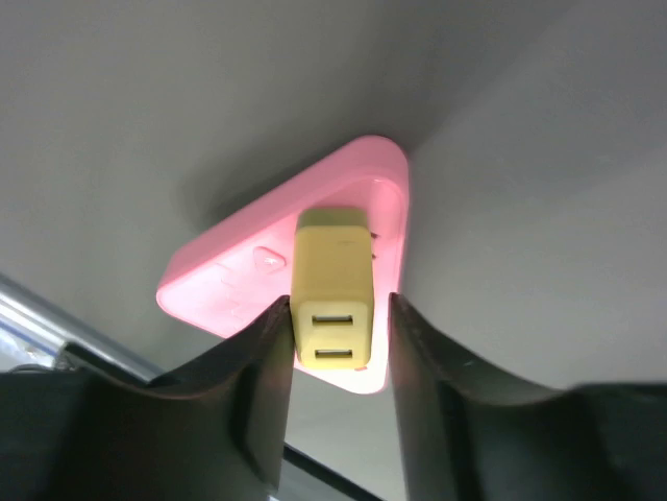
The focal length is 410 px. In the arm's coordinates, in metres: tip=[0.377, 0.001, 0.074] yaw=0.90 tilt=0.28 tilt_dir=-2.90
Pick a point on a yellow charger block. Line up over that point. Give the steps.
Yellow charger block: pixel (331, 303)
Where the gripper would land: (341, 303)
Offset right in the picture ≈ 0.001 m
Offset up in the picture ≈ 0.020 m
Picture right, in the arm's axes = (cos(yaw), sin(yaw)) = (cos(0.90), sin(0.90)) = (0.622, 0.783)
Picture up, in the arm's axes = (-sin(yaw), cos(yaw)) = (-0.783, 0.622)
Move = offset right × picture right + offset up × picture up = 0.001 × (0.622, 0.783) + 0.020 × (-0.783, 0.622) = (-0.015, 0.013) m
Goal = tip + move = (0.377, 0.001) + (-0.015, 0.013) = (0.362, 0.014) m
Distance to move = √((-0.015)² + 0.013²) = 0.01985 m
Lined up already (within 0.02 m)? 0.01985 < 0.02, so yes
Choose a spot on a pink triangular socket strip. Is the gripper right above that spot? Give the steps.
Pink triangular socket strip: pixel (223, 277)
Where the gripper would land: (341, 303)
Offset right in the picture ≈ -0.054 m
Offset up in the picture ≈ -0.009 m (as if seen from straight overhead; perspective puts the point's pixel above the landing spot)
Picture right, in the arm's axes = (cos(yaw), sin(yaw)) = (cos(0.90), sin(0.90)) = (0.622, 0.783)
Picture up, in the arm's axes = (-sin(yaw), cos(yaw)) = (-0.783, 0.622)
Move = offset right × picture right + offset up × picture up = -0.054 × (0.622, 0.783) + (-0.009) × (-0.783, 0.622) = (-0.027, -0.048) m
Goal = tip + move = (0.377, 0.001) + (-0.027, -0.048) = (0.350, -0.047) m
Distance to move = √((-0.027)² + (-0.048)²) = 0.055 m
Lined up (within 0.02 m)? 0.055 ≥ 0.02, so no
